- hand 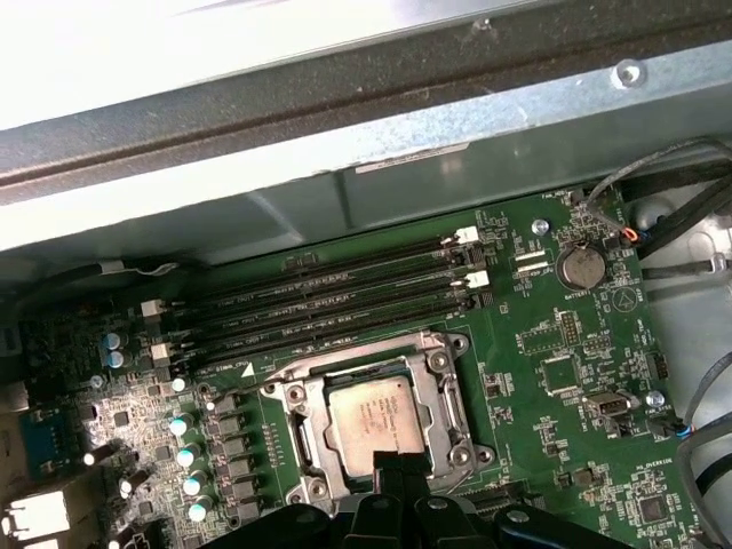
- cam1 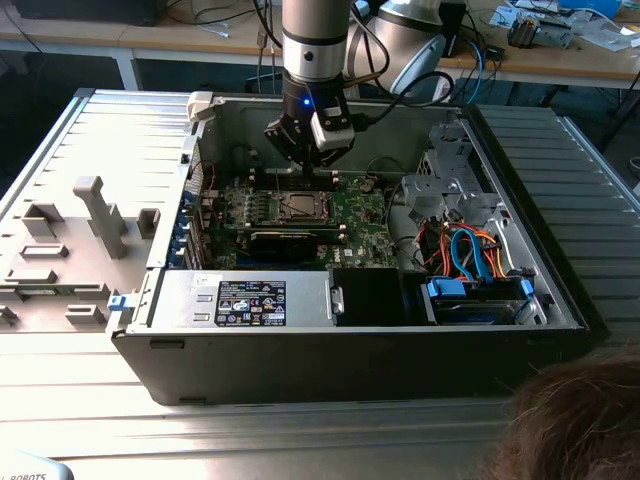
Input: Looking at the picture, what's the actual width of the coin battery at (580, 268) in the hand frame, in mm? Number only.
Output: 22
